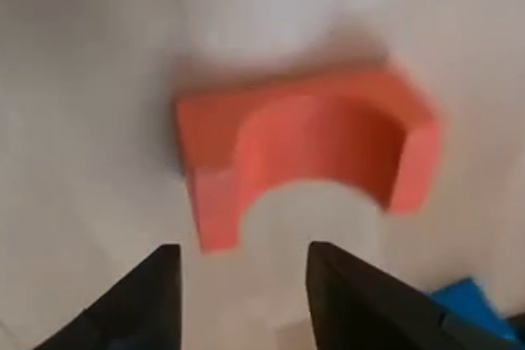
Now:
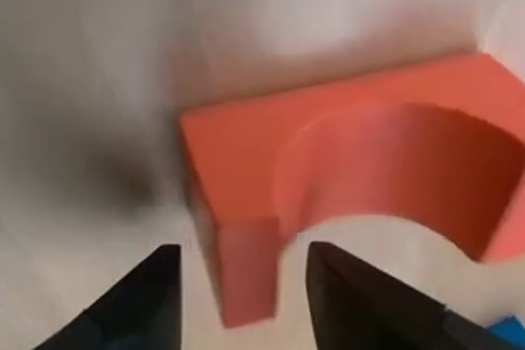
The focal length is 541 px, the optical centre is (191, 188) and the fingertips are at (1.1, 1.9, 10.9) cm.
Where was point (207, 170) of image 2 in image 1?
[190, 141]
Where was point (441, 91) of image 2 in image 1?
[355, 87]
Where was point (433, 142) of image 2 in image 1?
[350, 126]
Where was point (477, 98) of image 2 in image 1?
[380, 92]
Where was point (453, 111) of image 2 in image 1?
[362, 103]
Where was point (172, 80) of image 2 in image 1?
[169, 75]
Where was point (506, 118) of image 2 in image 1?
[394, 108]
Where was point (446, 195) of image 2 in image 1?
[361, 165]
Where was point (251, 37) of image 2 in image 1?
[223, 46]
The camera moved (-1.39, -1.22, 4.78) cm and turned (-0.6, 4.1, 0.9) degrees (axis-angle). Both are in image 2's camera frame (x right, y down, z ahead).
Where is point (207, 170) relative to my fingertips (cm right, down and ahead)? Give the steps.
In image 1: (190, 141)
Lens distortion: small
With the camera's turn undone = (190, 141) rotated by (0.6, -4.1, -0.9) degrees = (150, 135)
Shift in x = 150 − 207 = -57 px
Pixels from centre = 150 − 191 = -41 px
Depth = (focal length × move right − pixels from centre × move ahead) ÷ shift = (541 × (-1.39) − (-41) × 4.78) ÷ (-57) = (-751.99 − (-195.98)) ÷ (-57) = -556.01 ÷ (-57) = 9.8 cm
Right of the camera = (x − centre x) × depth ÷ focal length = (207 − 191) × 9.8 ÷ 541 = 0.3 cm
Down from the camera = (y − centre y) × depth ÷ focal length = (170 − 188) × 9.8 ÷ 541 = -0.3 cm
From the fingertips = (right, down, depth) − fingertips = (0.3, -0.3, 9.8) − (1.1, 1.9, 10.9) = (-0.8, -2.2, -1.1) cm
Between the fingers? no
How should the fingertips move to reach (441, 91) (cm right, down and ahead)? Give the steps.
In image 1: (355, 87)
Lens distortion: small
With the camera's turn undone = (355, 87) rotated by (0.6, -4.1, -0.9) degrees = (312, 81)
Shift in x = 312 − 441 = -129 px
Pixels from centre = 312 − 191 = 121 px
Depth = (focal length × move right − pixels from centre × move ahead) ÷ shift = (541 × (-1.39) − 121 × 4.78) ÷ (-129) = (-751.99 − 578.38) ÷ (-129) = -1330.37 ÷ (-129) = 10.3 cm
Right of the camera = (x − centre x) × depth ÷ focal length = (441 − 191) × 10.3 ÷ 541 = 4.8 cm
Down from the camera = (y − centre y) × depth ÷ focal length = (91 − 188) × 10.3 ÷ 541 = -1.8 cm
From the fingertips = (right, down, depth) − fingertips = (4.8, -1.8, 10.3) − (1.1, 1.9, 10.9) = (3.7, -3.7, -0.6) cm
Between the fingers? no
